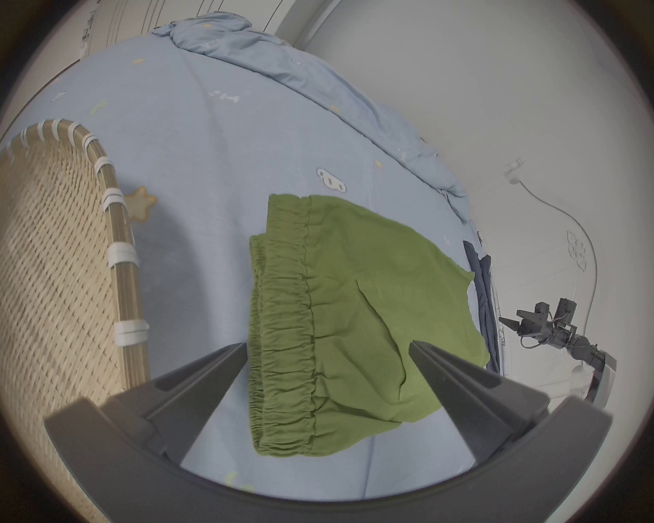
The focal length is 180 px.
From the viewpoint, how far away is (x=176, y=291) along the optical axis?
9.9 cm

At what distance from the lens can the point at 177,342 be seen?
0.293ft

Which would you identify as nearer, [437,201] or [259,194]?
[259,194]

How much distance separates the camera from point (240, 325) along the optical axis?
0.386ft

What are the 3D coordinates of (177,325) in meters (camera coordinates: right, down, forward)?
(-0.101, 0.044, 0.093)

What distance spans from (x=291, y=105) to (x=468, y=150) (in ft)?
5.915

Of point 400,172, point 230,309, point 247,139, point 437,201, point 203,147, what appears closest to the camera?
point 230,309

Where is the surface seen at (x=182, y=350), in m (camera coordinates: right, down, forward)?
(-0.097, 0.059, 0.089)

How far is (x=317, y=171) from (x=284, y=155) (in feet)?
0.165

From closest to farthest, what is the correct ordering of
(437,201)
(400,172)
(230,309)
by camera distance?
(230,309)
(400,172)
(437,201)

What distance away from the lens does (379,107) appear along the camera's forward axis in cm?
46.9

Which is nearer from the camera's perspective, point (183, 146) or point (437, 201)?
point (183, 146)

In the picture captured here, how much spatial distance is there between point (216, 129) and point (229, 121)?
31 millimetres

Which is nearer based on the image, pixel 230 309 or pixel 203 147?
pixel 230 309

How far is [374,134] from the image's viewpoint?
0.413 metres

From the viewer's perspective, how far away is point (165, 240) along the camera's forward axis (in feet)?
0.341

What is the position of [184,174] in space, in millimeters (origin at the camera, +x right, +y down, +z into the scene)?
(-133, -81, 125)

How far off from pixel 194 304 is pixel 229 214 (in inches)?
3.23

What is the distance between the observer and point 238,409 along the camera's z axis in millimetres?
93

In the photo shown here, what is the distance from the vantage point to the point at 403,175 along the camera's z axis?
1.452 ft

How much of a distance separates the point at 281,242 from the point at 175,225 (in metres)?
0.090

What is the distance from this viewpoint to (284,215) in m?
0.129
